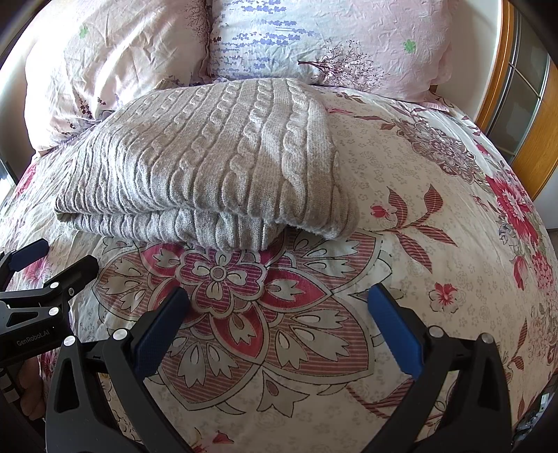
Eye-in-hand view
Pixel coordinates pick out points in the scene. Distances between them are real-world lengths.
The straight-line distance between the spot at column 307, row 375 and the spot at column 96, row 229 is 0.147 metres.
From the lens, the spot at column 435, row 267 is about 0.097 metres away.
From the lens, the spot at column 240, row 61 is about 0.269 metres away.
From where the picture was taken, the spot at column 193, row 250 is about 0.110 metres away.
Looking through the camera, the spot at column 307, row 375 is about 0.071 metres away.
